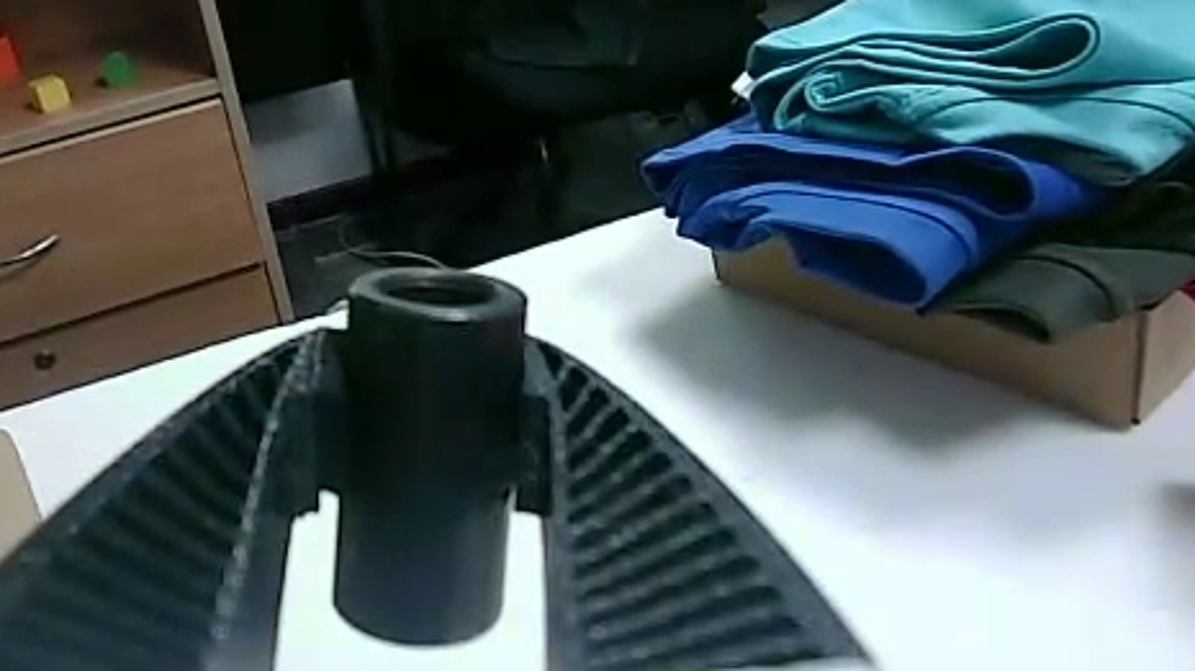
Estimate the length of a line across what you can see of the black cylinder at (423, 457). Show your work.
Real span: about 1.9 cm
Edge pixels: (346, 454), (518, 462)
Apparent span = sqrt((518 - 346)^2 + (462 - 454)^2) = 172 px
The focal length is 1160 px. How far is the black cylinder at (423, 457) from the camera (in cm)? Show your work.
Depth = focal length * real span / apparent span = 1160 * 1.9 / 172 = 12.8 cm
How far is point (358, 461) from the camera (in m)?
0.125
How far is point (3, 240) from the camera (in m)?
0.952
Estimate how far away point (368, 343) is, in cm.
12.4
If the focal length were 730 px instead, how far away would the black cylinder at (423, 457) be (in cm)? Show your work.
Depth = focal length * real span / apparent span = 730 * 1.9 / 172 = 8.1 cm
